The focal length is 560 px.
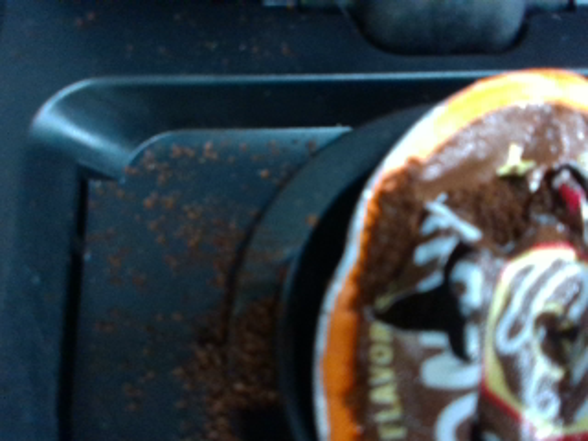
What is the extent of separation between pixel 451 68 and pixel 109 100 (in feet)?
0.142

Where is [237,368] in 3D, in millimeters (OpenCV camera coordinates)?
(-7, 16, 60)

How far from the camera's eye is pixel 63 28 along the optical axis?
0.232 feet

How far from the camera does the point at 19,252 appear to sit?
6.2 cm

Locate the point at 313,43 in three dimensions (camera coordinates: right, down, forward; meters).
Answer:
(0.001, -0.023, 0.073)

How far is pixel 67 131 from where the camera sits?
0.068m

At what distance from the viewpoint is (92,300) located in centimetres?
6.7

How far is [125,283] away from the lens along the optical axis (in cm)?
6.8

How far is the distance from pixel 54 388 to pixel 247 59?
4.4cm

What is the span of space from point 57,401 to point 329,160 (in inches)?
1.60

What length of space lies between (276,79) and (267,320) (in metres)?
0.030

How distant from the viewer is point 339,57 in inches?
2.84

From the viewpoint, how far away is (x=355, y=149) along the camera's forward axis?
0.220 feet

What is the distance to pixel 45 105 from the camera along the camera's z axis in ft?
0.218

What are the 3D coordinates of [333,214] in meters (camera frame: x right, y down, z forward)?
(0.003, -0.001, 0.064)

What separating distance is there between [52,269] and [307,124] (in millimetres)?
37

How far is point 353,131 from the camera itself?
68 mm

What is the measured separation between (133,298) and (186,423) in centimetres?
1.6
